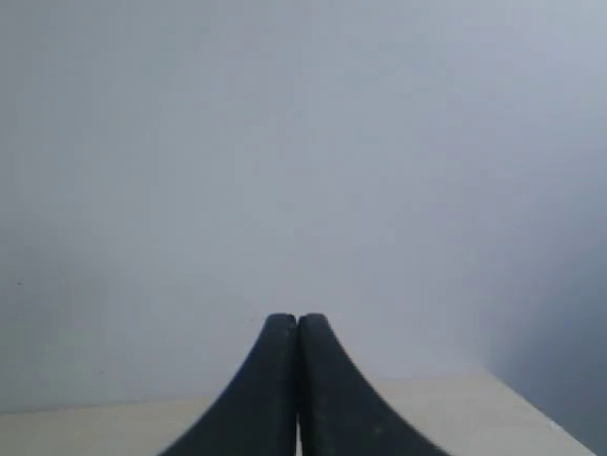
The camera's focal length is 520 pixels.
Input: Tell me the distance between the spot at [447, 371] and the spot at [239, 90].
[A] 0.722 m
[B] 0.480 m
[C] 0.319 m
Output: B
Input: Tell me the distance between the spot at [235, 125] and the spot at [446, 54].
[A] 0.102 m
[B] 0.169 m
[C] 0.280 m
Output: C
Input: Tell me the distance between the spot at [461, 133] and the spot at [190, 445].
[A] 0.668 m
[B] 0.386 m
Output: A
